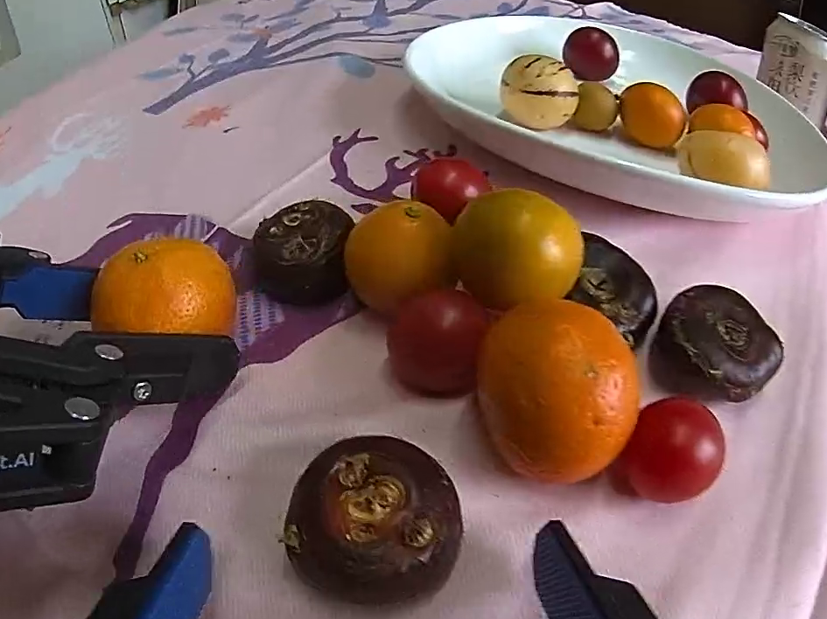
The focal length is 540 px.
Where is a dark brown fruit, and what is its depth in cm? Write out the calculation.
Location: (373, 526)
Opposite edges: (291, 499), (460, 541)
Apparent size = sqrt((460 - 291)**2 + (541 - 499)**2) = 174 px
True size ~ 4.0 cm
Distance from the camera = focal length * true size / apparent size = 540 * 4.0 / 174 = 12.4 cm
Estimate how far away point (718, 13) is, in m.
0.713
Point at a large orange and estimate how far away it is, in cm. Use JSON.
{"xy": [557, 372], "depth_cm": 11.2}
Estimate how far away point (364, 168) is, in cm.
23.8
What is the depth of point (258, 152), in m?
0.257
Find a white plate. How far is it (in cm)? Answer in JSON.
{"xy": [456, 65], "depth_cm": 29.0}
